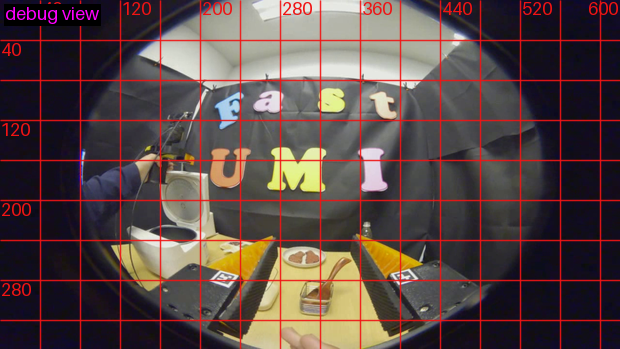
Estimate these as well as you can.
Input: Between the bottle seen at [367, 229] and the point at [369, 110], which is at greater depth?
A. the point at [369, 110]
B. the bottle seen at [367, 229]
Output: A. the point at [369, 110]
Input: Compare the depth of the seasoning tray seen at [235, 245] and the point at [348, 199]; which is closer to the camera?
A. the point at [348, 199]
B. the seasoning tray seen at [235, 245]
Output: B. the seasoning tray seen at [235, 245]
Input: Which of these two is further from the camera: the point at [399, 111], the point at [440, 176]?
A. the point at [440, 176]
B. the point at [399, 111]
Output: B. the point at [399, 111]
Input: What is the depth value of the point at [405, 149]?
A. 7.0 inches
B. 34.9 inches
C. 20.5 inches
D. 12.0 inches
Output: B. 34.9 inches
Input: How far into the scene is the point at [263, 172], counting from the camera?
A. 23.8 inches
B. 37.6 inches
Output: B. 37.6 inches
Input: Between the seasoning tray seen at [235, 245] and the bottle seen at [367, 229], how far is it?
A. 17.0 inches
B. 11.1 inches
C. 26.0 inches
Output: C. 26.0 inches
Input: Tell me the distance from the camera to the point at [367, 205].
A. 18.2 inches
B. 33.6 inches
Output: B. 33.6 inches
